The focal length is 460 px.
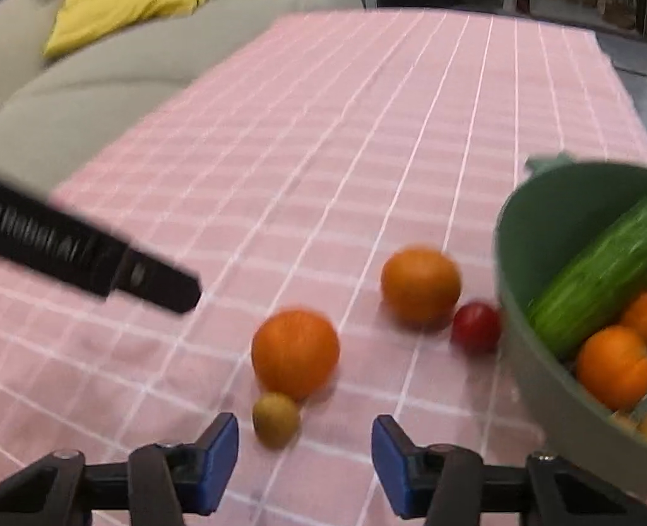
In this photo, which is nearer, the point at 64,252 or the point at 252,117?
the point at 64,252

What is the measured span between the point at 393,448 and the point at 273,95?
534mm

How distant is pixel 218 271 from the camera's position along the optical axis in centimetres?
33.0

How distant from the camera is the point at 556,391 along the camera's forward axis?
0.153 m

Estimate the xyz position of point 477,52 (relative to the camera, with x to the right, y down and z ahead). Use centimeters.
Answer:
(23.3, -32.2, 64.1)

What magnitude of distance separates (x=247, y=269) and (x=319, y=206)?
8.3 centimetres

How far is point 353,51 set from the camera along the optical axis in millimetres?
679

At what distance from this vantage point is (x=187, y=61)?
0.795 metres

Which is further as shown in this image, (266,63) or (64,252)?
(266,63)

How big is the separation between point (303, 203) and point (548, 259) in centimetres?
19.6

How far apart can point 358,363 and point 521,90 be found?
0.440 m

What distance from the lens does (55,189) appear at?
1.585 ft

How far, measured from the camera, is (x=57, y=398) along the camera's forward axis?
261 mm

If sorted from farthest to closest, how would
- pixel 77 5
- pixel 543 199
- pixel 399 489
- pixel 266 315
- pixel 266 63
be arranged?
pixel 77 5 → pixel 266 63 → pixel 266 315 → pixel 543 199 → pixel 399 489

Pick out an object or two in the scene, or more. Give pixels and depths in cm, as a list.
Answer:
- red tomato (476, 327): 24.3 cm
- green bowl (522, 280): 24.2 cm
- cucumber (623, 261): 20.8 cm
- yellow cushion (124, 5): 108.6 cm
- small brownish-green fruit (277, 420): 21.5 cm
- beige sofa (74, 71): 88.6 cm

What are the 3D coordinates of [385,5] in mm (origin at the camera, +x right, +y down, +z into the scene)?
(368, -1507, 2456)

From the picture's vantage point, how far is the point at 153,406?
0.249 meters

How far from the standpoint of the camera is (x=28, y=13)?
1027mm
